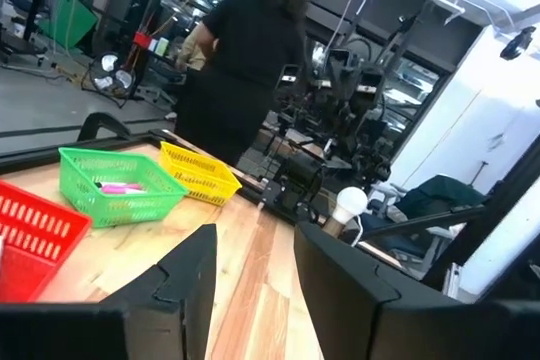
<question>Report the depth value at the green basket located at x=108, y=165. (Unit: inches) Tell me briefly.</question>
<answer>Along the camera's viewing axis, the green basket located at x=108, y=165 is 18.9 in out.</answer>
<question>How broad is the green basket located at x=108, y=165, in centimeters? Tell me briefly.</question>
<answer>To fit around the green basket located at x=108, y=165, the fingers should spread 16.6 cm.</answer>
